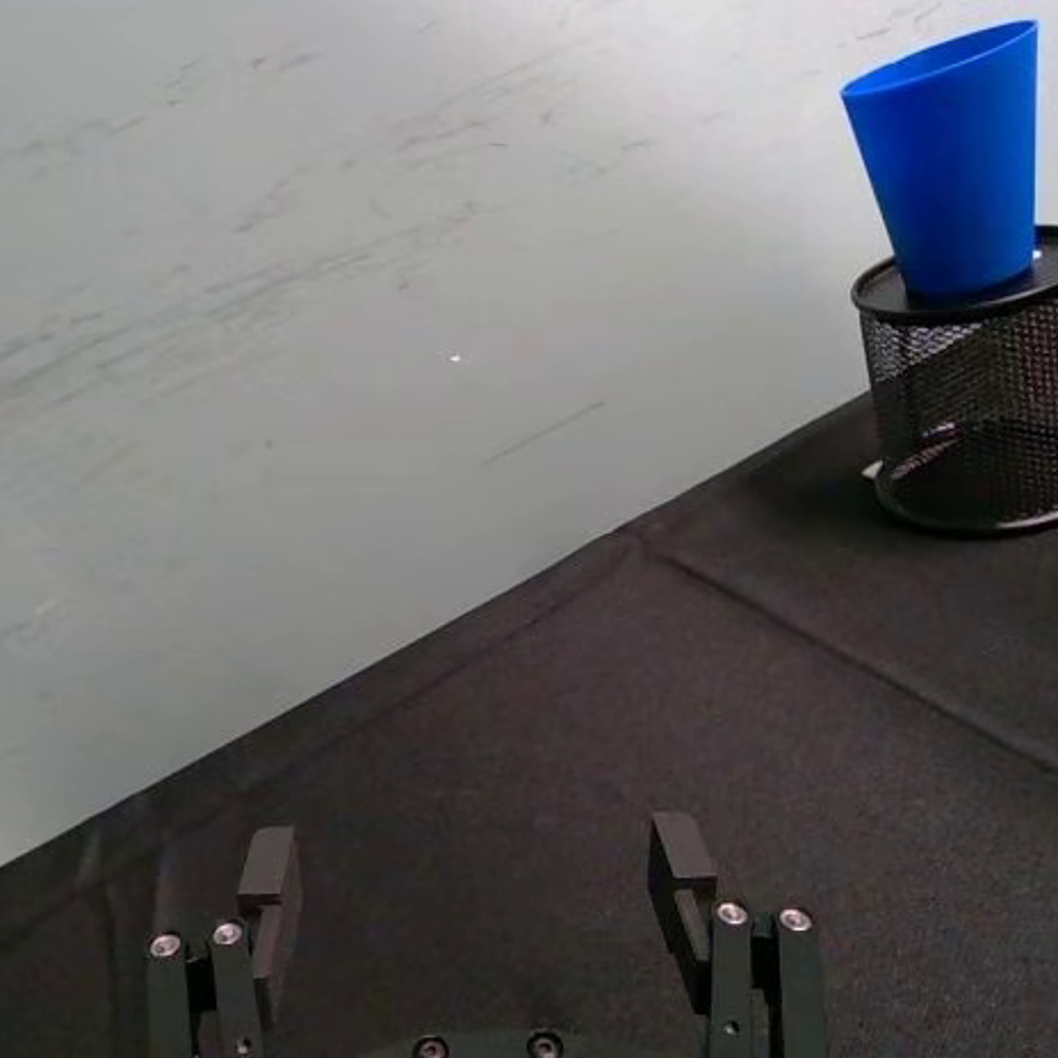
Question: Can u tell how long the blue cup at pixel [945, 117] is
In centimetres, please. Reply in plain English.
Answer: The physical length of the blue cup at pixel [945, 117] comes to roughly 9.5 centimetres.

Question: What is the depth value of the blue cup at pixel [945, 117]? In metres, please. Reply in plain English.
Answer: Looking through the camera, the blue cup at pixel [945, 117] is about 0.304 metres away.

